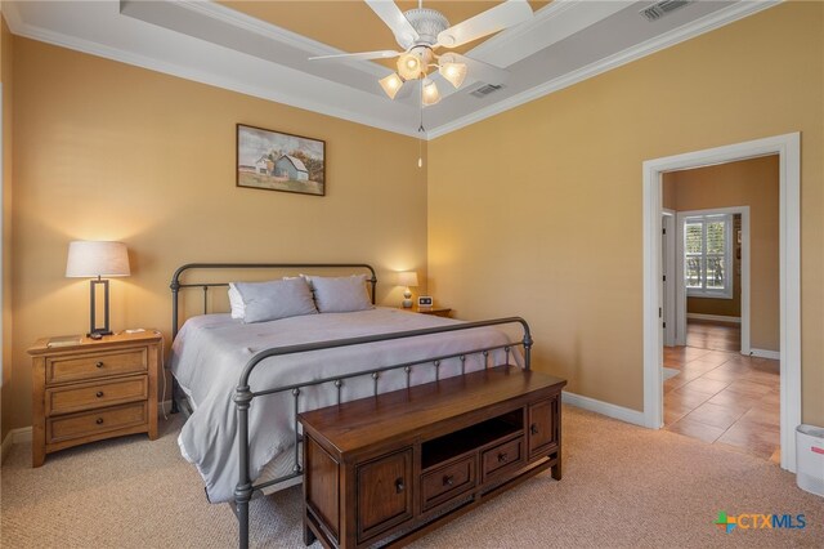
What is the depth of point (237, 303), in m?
3.54
